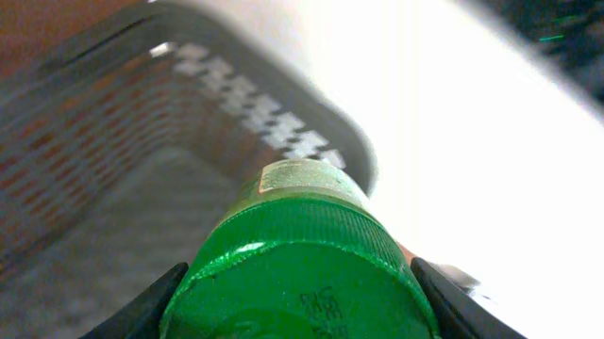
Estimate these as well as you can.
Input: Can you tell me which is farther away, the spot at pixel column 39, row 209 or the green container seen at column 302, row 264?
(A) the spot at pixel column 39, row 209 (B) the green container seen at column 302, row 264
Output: A
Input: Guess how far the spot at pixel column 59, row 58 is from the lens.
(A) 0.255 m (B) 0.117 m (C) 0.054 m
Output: A
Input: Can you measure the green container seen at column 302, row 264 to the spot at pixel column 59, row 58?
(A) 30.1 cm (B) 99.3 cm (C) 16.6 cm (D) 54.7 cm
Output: A
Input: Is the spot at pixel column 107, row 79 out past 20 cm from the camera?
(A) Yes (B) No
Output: A
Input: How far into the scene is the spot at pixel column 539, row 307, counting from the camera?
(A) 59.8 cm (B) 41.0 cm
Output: A
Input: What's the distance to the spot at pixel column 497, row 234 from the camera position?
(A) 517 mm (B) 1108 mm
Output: A
